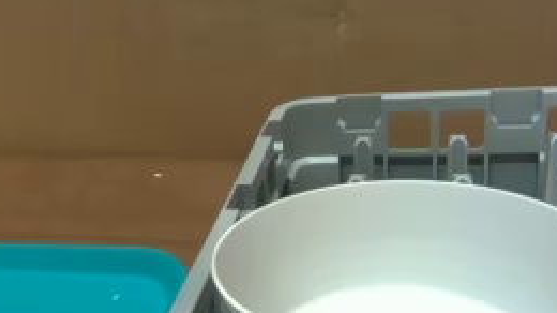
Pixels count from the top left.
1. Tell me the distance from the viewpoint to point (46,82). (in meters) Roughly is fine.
Somewhere near 0.68 m.
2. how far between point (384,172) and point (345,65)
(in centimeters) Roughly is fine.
Best guess: 15 cm.
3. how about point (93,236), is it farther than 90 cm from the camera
no
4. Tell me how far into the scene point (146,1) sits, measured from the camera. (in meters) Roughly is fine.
Maybe 0.63 m.
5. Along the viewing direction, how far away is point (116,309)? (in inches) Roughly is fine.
Looks like 17 in.
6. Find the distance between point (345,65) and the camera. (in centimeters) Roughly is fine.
It's 61 cm away.
